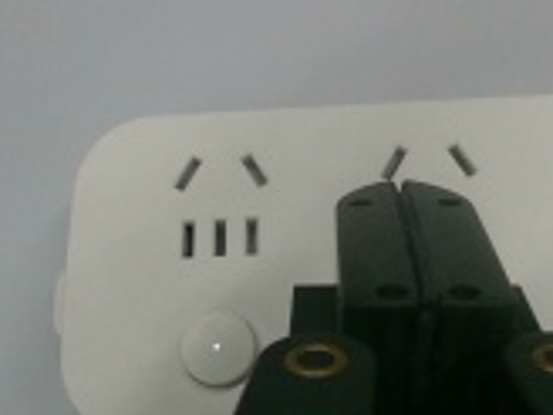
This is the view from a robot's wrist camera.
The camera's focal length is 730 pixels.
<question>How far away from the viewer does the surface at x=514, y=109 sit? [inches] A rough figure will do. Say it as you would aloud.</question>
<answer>six inches</answer>
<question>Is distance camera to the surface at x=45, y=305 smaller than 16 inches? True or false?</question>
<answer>true</answer>
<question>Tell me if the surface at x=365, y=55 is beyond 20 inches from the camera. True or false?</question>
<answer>false</answer>
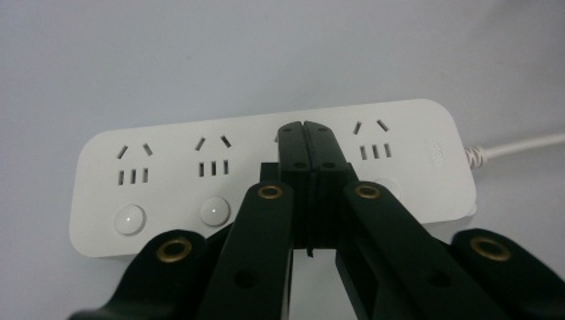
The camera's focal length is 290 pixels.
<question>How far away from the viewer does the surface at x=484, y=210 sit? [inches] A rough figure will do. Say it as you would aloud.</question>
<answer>seven inches</answer>
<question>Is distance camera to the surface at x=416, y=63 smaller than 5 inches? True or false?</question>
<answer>false</answer>
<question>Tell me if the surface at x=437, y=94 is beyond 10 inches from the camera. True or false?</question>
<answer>false</answer>
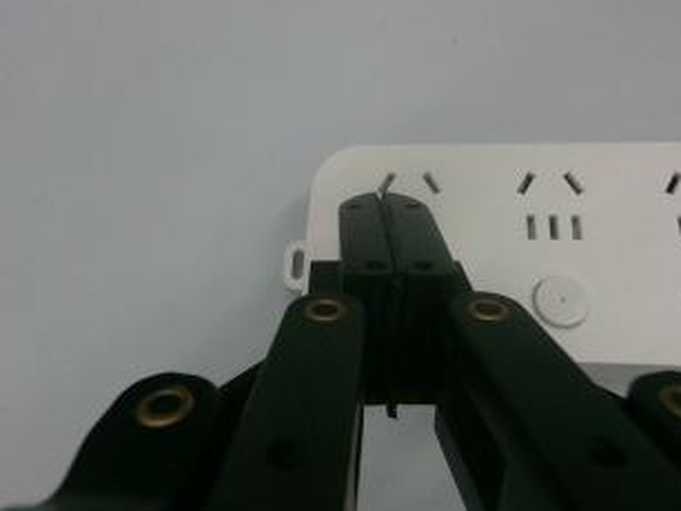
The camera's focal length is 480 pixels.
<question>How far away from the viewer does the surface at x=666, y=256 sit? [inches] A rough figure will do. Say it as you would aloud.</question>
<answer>five inches</answer>
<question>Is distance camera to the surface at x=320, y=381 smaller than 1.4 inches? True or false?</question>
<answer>false</answer>
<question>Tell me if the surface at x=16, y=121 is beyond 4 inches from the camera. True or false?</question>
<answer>true</answer>
